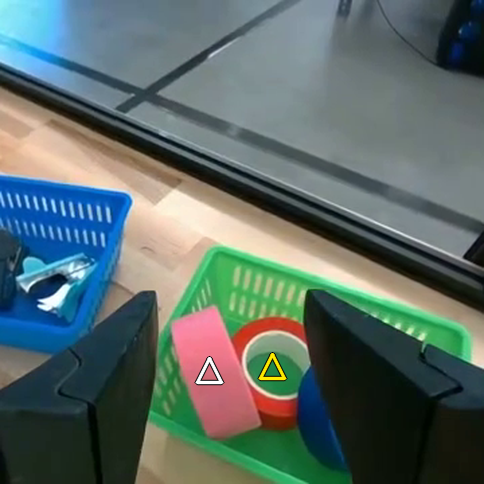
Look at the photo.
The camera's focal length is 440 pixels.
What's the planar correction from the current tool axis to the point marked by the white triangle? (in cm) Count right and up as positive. -0.6, -6.4
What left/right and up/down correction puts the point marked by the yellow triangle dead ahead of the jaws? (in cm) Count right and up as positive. 3.4, -11.1
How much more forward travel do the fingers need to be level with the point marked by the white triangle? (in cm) 6.3
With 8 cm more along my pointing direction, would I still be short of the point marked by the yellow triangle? yes
